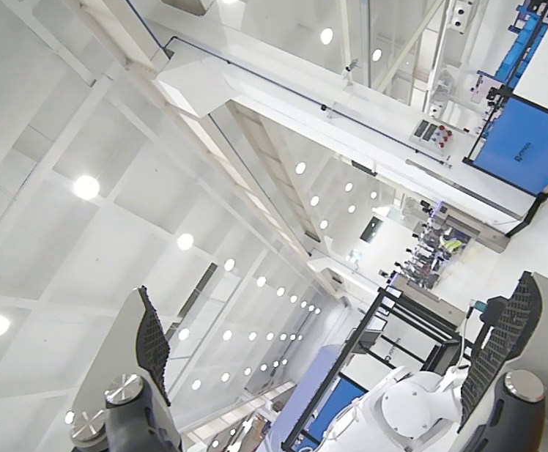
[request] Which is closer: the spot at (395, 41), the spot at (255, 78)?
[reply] spot at (255, 78)
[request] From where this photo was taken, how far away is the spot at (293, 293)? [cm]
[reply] 664
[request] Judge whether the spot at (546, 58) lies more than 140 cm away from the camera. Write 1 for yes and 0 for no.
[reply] 1
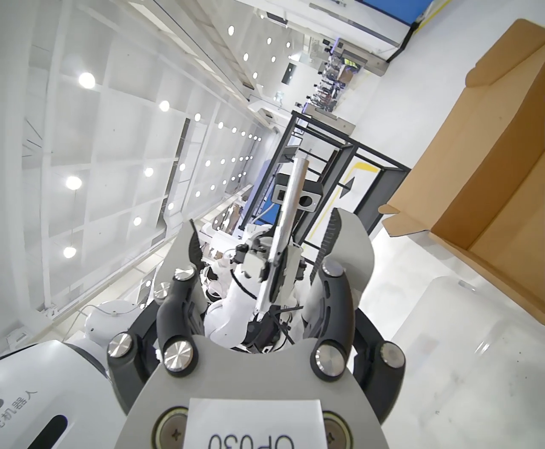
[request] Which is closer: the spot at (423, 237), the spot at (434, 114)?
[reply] spot at (423, 237)
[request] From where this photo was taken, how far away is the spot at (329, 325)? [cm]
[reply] 7
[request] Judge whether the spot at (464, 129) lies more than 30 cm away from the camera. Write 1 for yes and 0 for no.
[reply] 1
